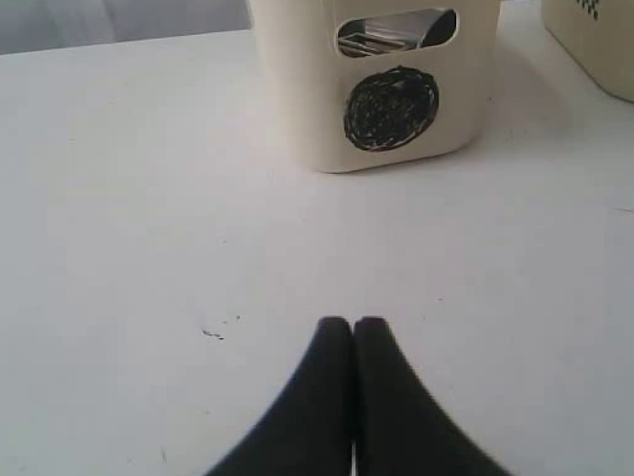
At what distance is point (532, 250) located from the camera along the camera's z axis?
0.36m

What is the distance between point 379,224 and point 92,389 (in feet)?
0.62

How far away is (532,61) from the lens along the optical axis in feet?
1.84

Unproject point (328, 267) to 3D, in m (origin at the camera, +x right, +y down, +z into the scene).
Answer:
(0.007, 0.018, 0.365)

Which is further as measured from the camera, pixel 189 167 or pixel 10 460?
pixel 189 167

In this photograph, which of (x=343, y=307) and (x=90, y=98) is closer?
(x=343, y=307)

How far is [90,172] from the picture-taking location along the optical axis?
47.4cm

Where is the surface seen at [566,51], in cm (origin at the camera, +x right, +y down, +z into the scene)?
(23.8, -17.8, 57.0)

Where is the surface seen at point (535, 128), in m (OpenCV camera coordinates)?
(0.170, -0.085, 0.468)

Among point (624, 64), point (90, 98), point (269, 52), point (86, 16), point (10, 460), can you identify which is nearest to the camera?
point (10, 460)

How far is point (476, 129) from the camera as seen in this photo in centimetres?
44.9

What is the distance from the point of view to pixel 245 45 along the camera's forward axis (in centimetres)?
65.8

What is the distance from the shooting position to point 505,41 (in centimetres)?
60.0

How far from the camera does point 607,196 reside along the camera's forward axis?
39.4 cm

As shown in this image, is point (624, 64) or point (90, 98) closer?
point (624, 64)

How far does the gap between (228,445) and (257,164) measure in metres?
0.23

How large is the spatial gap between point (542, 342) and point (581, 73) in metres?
0.32

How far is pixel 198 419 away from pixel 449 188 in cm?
22.4

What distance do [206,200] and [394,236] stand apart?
0.449 ft

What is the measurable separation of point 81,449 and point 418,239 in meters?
0.21

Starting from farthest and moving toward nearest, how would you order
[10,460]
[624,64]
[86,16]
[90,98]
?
1. [86,16]
2. [90,98]
3. [624,64]
4. [10,460]

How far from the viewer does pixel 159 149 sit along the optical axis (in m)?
0.49

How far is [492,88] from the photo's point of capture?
1.725ft
